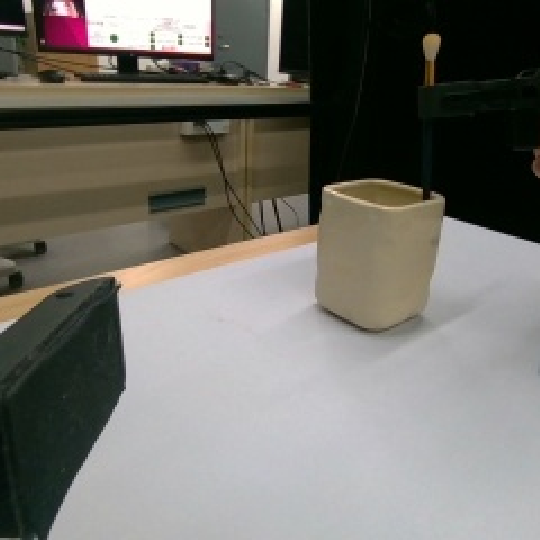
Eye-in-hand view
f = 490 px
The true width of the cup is 9.6 centimetres.
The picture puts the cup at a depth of 36.1 centimetres.
